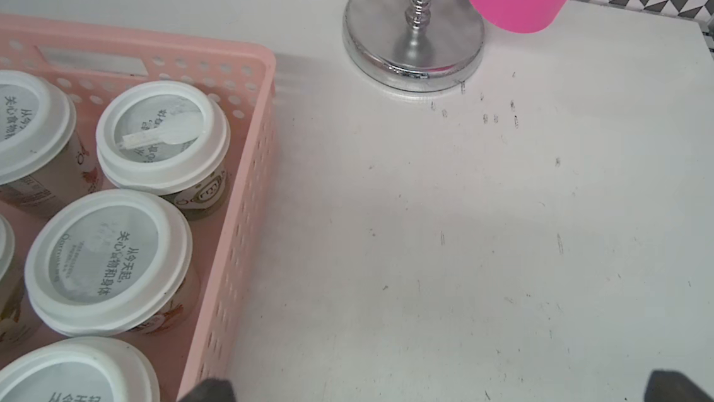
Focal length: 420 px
(1) What's the forward offset of the chrome stand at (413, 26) from the fingertips along the tool axis, in inches?
Solution: 14.6 inches
